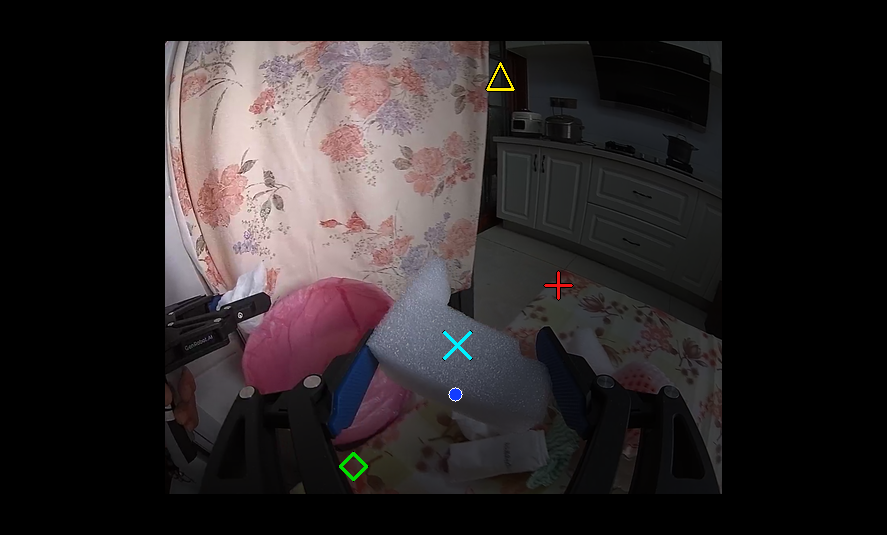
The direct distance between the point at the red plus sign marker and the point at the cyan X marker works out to 0.390 meters.
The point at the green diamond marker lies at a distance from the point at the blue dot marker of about 0.231 meters.
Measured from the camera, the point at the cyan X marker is 0.101 meters away.
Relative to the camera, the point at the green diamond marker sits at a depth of 0.196 meters.
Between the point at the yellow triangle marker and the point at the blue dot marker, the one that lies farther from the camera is the point at the yellow triangle marker.
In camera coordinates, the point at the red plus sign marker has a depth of 0.429 meters.
